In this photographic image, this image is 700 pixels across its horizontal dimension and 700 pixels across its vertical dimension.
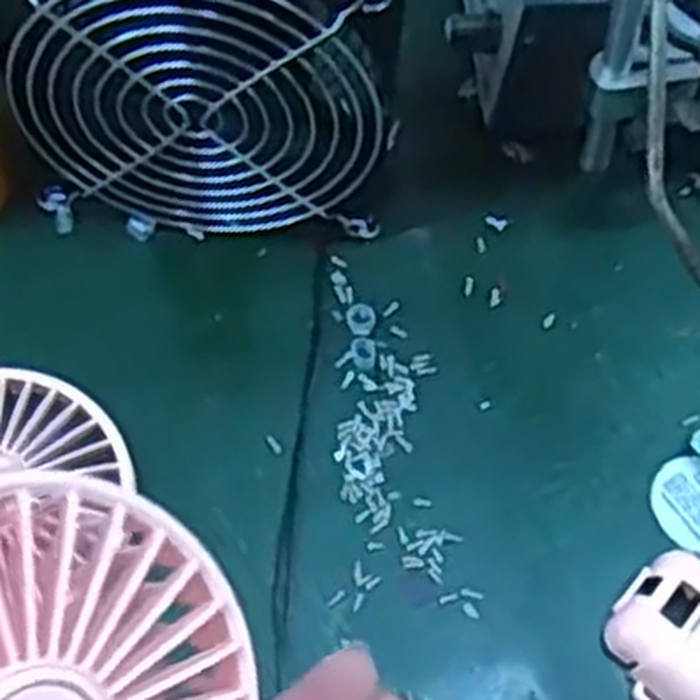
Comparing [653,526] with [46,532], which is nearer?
[46,532]

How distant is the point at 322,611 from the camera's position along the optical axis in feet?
1.174

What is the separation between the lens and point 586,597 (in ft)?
1.188

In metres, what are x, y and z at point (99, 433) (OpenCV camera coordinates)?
(-0.080, 0.027, 0.373)

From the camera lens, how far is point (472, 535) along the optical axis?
37.1 cm

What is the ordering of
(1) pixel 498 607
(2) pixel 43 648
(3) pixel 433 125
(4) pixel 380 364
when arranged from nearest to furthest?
(2) pixel 43 648, (1) pixel 498 607, (4) pixel 380 364, (3) pixel 433 125

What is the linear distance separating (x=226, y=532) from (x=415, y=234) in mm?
127

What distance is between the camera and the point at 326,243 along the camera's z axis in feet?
1.380

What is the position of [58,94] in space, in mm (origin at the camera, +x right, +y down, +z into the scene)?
(-89, -78, 364)

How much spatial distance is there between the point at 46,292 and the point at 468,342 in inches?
5.71

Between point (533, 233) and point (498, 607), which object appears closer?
point (498, 607)

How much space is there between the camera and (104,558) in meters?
0.196

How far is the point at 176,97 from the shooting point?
0.362 meters

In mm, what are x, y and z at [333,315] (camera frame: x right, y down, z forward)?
(-6, -12, 408)

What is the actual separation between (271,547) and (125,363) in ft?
0.266

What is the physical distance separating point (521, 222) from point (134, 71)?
0.486 ft

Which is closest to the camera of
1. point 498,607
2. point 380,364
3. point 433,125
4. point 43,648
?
point 43,648

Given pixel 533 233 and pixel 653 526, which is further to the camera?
pixel 533 233

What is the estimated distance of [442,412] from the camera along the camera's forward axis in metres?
0.392

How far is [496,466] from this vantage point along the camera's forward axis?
0.382m

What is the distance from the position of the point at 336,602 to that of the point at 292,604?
1.3cm

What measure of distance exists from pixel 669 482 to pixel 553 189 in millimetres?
115

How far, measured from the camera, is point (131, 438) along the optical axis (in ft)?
1.244
